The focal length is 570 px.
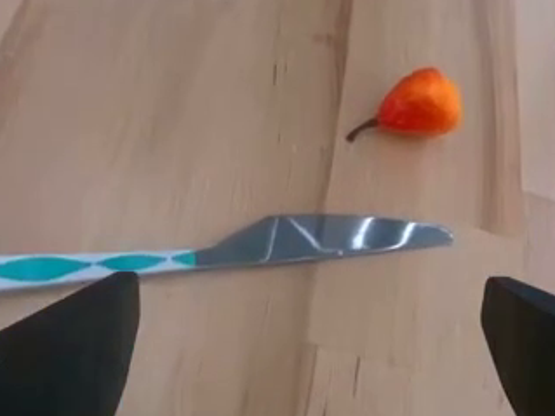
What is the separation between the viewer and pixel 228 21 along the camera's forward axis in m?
0.250

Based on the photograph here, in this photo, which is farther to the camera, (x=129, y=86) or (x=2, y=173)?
(x=129, y=86)

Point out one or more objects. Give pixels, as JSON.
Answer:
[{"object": "flat teal-patterned knife", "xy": [117, 261]}]

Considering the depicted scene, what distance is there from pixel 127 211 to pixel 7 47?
8.1 centimetres

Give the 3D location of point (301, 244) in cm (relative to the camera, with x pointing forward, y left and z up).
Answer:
(21.8, -0.9, -1.4)

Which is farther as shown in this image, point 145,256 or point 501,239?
point 501,239

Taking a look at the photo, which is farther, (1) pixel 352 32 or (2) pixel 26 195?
(1) pixel 352 32

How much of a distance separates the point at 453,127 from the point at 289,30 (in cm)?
8.9

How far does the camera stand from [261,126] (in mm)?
234

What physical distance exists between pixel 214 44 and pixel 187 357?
0.132 meters

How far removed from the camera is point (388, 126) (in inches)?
9.71

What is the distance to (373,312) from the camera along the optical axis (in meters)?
0.218

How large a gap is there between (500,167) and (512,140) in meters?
0.019

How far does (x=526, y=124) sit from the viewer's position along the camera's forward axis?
27.9cm

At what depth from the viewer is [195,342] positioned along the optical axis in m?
0.194

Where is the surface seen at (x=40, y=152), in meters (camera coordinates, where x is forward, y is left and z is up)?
(0.203, 0.086, 0.020)

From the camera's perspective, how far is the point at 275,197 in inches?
8.82

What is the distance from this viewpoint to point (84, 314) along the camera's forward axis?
84 millimetres
